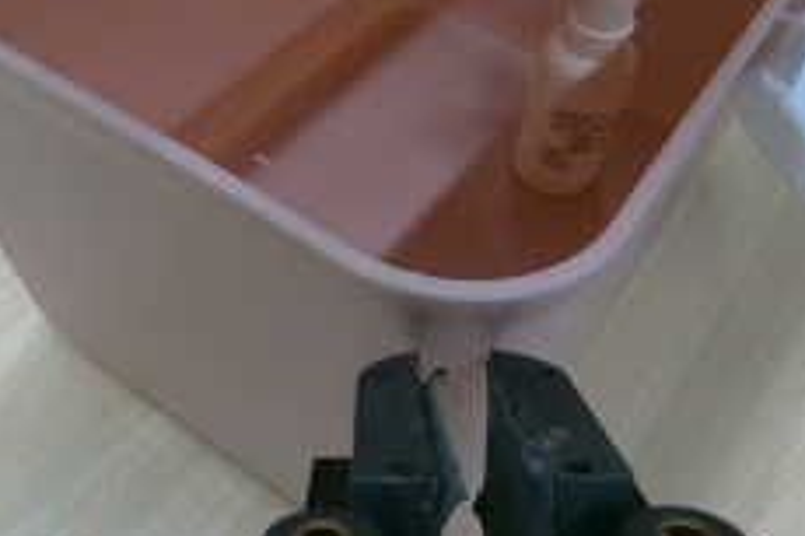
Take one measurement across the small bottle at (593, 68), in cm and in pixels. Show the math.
True size ≈ 2.9 cm
Endpoints: (539, 53), (630, 79)
Apparent size = √((630 - 539)² + (79 - 53)²) = 95 px
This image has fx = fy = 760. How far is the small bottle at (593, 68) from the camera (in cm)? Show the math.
Depth = focal length · true size / apparent size = 760 · 2.9 / 95 = 23.2 cm
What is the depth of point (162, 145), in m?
0.090
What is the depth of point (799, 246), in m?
0.264
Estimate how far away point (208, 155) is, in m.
0.266
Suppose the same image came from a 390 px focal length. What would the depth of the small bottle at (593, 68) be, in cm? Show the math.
Depth = focal length · true size / apparent size = 390 · 2.9 / 95 = 11.9 cm
